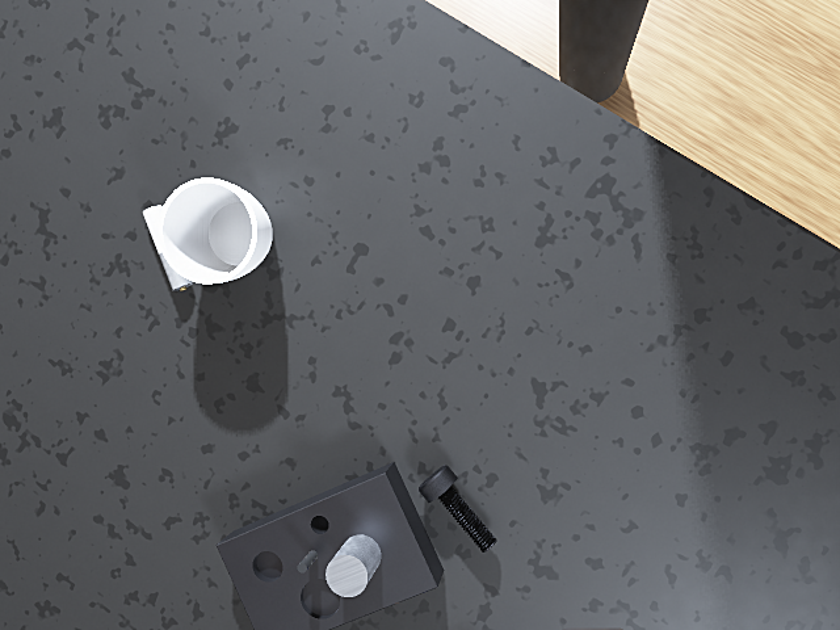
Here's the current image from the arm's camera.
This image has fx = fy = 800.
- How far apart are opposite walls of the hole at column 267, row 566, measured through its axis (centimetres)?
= 1.6
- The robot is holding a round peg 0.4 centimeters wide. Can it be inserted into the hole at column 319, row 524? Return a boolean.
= true
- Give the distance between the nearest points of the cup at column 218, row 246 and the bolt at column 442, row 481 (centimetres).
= 13.3
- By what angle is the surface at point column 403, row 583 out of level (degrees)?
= 0
